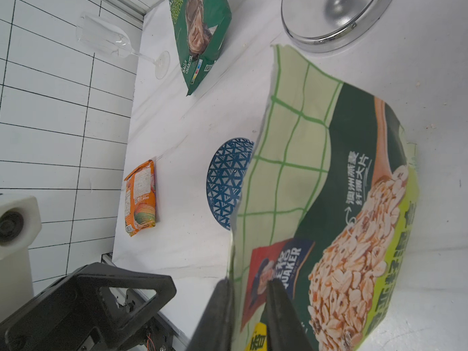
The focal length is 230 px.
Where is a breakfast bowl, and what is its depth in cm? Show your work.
Position in the image: (230, 180)
Opposite edges: (214, 217), (236, 138)
Size in pixels = sqrt((236 - 214)^2 + (217 - 138)^2) = 82 px
Actual size: about 10.8 cm
Depth = focal length * actual size / size in pixels = 230 * 10.8 / 82 = 30.3 cm
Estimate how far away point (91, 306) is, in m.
0.17
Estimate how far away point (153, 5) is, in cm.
68.0
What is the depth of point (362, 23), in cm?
26.8
